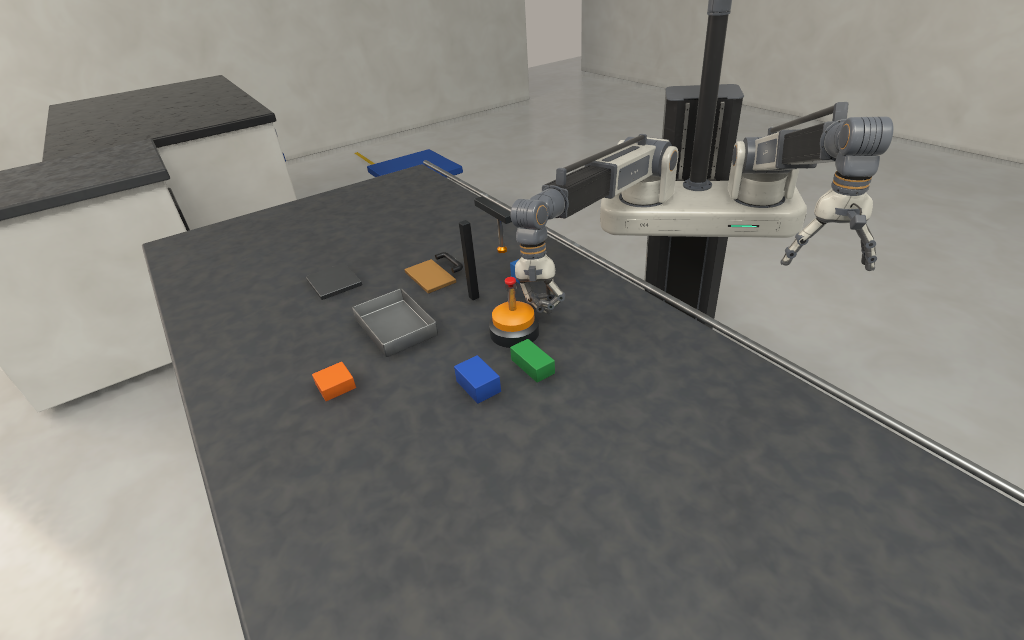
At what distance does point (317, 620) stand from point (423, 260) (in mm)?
1056

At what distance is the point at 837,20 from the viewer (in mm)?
4869

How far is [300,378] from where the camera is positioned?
124.9 cm

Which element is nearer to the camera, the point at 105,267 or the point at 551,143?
the point at 105,267

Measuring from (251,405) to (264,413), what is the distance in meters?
0.047

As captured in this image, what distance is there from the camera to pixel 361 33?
5.316 meters

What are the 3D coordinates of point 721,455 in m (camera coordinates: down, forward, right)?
(0.245, 0.992, 0.379)

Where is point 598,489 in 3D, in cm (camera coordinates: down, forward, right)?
(29.4, 95.1, 15.0)

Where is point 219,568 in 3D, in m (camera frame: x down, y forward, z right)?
(0.869, 1.920, -1.023)

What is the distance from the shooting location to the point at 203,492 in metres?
2.194

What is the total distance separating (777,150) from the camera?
131.8 cm

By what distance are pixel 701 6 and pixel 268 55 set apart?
14.591 feet

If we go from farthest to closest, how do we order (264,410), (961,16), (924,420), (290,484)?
(961,16) > (924,420) > (264,410) > (290,484)

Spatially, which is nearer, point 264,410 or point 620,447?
point 620,447

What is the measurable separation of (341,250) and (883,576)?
1.558 metres

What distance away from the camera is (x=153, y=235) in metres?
2.507

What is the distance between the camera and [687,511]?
905 millimetres

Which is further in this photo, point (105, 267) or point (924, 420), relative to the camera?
point (105, 267)

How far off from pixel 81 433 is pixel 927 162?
584.6cm

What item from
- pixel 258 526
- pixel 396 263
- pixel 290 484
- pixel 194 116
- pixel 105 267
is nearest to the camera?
pixel 258 526

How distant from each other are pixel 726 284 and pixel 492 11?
14.614 ft

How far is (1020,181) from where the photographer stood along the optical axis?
395.7 centimetres

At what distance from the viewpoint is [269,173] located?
125.39 inches
